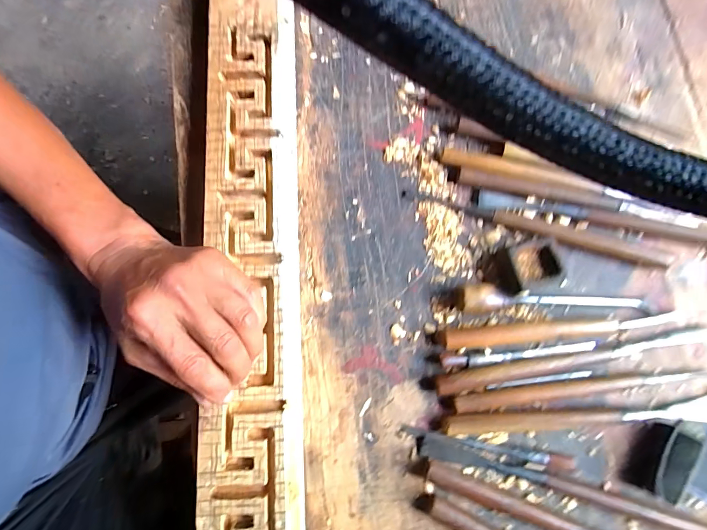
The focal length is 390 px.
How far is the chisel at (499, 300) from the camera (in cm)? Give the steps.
Edges: (456, 300), (643, 300)
Real span ~ 17.3 cm
Span in the image = 643 - 456 = 187 px
Distance from the camera = focal length * real span / span in the image = 390 * 17.3 / 187 = 36.1 cm
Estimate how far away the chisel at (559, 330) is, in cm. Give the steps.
Edges: (435, 339), (684, 318)
Real span ~ 23.1 cm
Span in the image = sqrt((684 - 435)**2 + (339 - 318)**2) = 250 px
Distance from the camera = focal length * real span / span in the image = 390 * 23.1 / 250 = 36.0 cm
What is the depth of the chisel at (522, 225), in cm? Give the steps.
Edges: (410, 191), (671, 263)
Real span ~ 26.3 cm
Span in the image = sqrt((671 - 410)**2 + (263 - 191)**2) = 271 px
Distance from the camera = focal length * real span / span in the image = 390 * 26.3 / 271 = 37.8 cm
